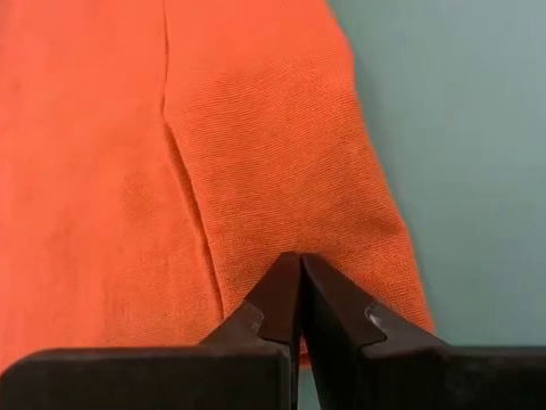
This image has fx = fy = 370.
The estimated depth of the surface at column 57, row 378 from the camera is 0.035 meters.
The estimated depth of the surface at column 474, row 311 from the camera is 0.090 meters.
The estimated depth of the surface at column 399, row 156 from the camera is 0.109 meters.
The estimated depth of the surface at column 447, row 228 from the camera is 0.099 meters.
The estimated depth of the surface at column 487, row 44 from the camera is 0.115 meters.
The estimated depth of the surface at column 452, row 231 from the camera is 0.098 meters.
